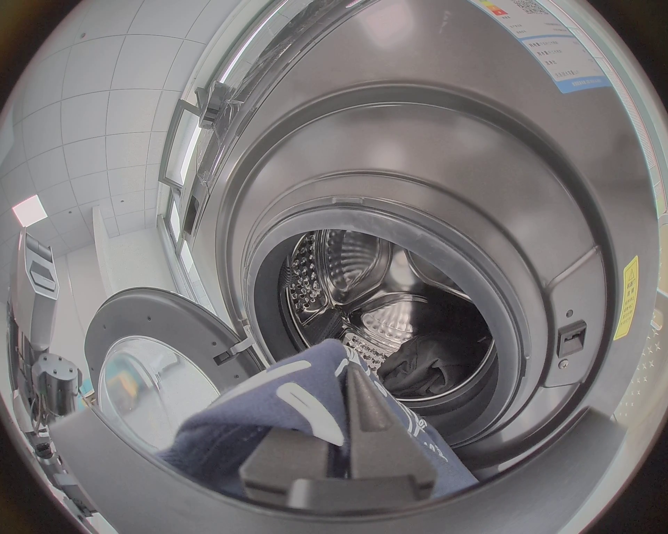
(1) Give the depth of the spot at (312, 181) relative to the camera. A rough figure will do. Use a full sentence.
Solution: Measured from the camera, the spot at (312, 181) is 13 cm away.
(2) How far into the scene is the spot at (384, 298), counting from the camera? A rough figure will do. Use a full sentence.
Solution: The estimated depth of the spot at (384, 298) from the camera is 45 cm.
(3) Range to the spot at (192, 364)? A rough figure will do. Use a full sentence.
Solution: Along the camera's viewing axis, the spot at (192, 364) is 23 cm out.
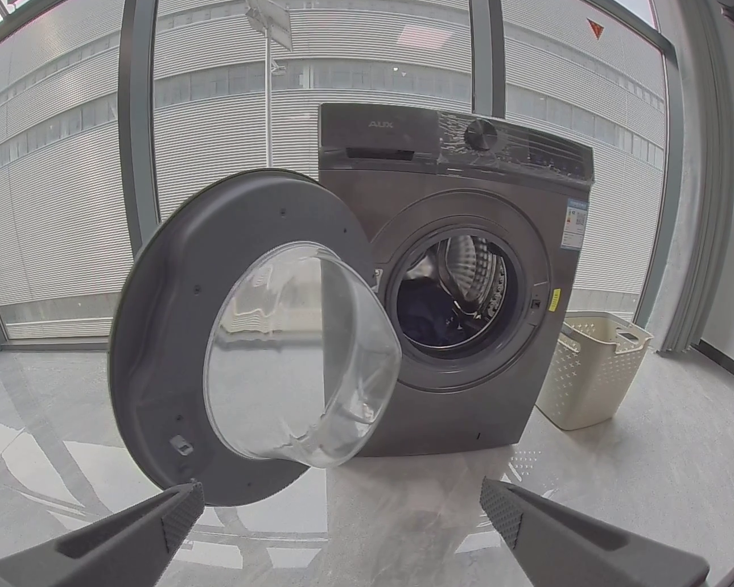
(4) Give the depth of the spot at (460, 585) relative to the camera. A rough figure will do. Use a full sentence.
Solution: Measured from the camera, the spot at (460, 585) is 41 cm away.
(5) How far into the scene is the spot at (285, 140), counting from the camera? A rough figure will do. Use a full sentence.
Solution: The estimated depth of the spot at (285, 140) from the camera is 116 cm.
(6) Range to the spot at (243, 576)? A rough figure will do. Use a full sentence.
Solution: Along the camera's viewing axis, the spot at (243, 576) is 39 cm out.
